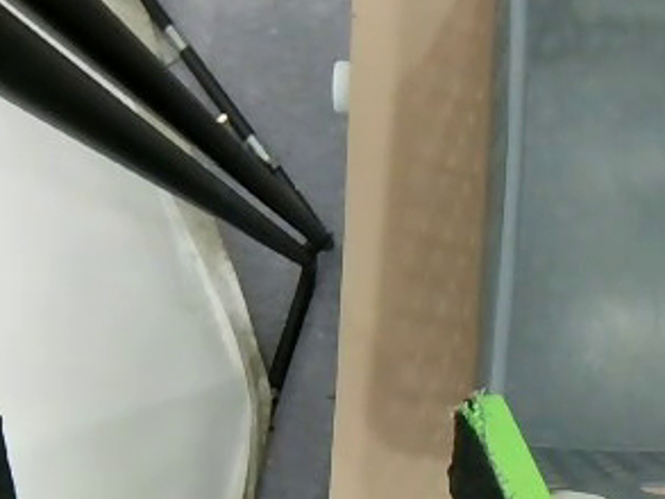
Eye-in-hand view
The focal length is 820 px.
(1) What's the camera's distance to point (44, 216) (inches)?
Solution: 28 in
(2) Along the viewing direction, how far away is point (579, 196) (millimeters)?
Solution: 385 mm
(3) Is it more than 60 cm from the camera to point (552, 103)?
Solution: no
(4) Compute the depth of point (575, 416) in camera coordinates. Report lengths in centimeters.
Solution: 38 cm
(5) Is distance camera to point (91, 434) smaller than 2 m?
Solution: yes
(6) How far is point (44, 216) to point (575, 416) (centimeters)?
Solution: 51 cm
